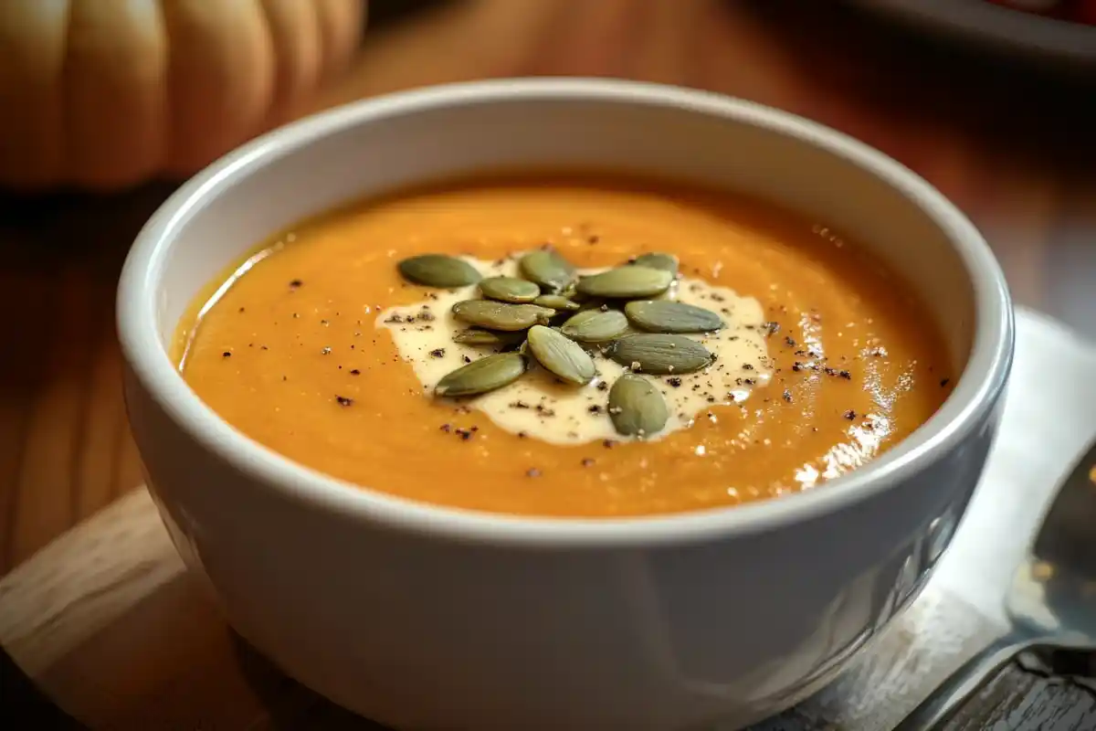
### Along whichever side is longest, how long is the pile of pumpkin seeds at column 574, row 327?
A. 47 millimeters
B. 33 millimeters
A

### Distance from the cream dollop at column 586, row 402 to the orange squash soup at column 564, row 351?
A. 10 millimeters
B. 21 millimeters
A

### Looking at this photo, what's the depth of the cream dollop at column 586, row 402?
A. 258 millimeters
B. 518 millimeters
A

